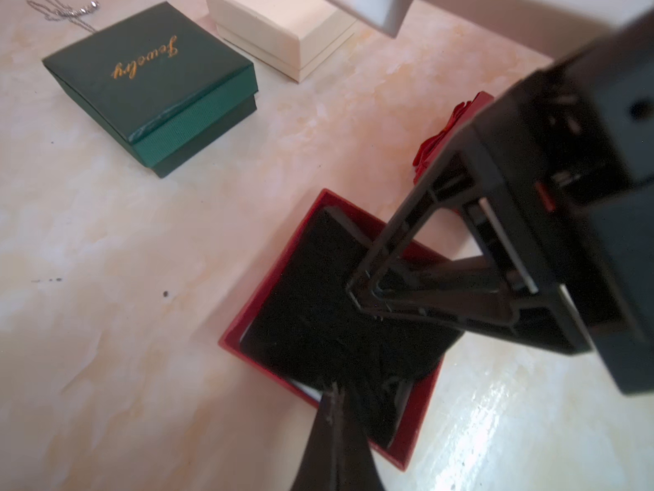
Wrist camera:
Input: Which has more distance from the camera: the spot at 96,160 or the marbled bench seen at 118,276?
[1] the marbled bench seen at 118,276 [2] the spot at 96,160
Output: [2] the spot at 96,160
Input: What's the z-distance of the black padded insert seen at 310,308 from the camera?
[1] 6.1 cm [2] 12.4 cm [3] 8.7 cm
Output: [2] 12.4 cm
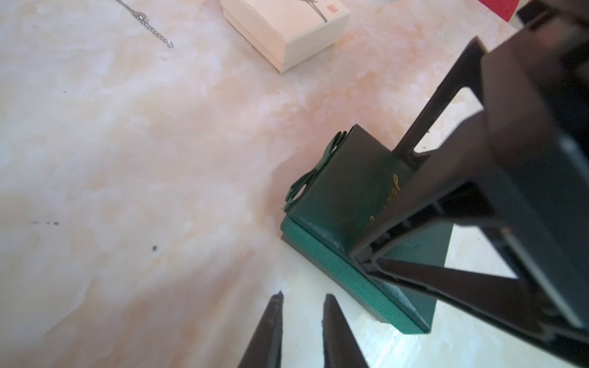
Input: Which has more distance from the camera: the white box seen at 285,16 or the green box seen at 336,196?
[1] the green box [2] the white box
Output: [2] the white box
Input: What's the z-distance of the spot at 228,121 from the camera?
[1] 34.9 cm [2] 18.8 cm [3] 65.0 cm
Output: [2] 18.8 cm
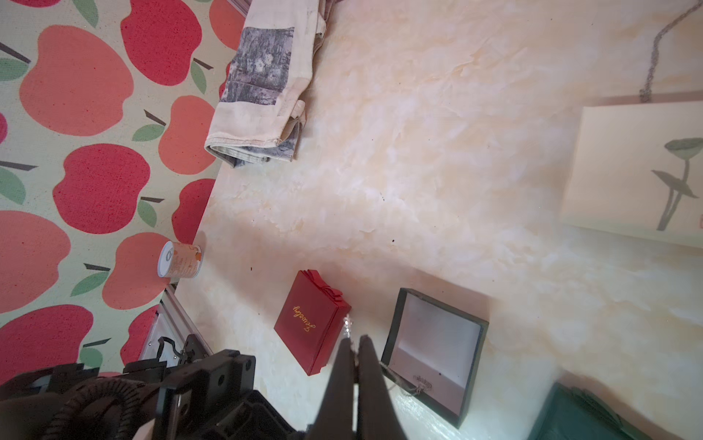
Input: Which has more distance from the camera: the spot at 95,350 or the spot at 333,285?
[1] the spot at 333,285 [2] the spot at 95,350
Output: [2] the spot at 95,350
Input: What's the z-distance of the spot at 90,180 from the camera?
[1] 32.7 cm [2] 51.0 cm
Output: [2] 51.0 cm
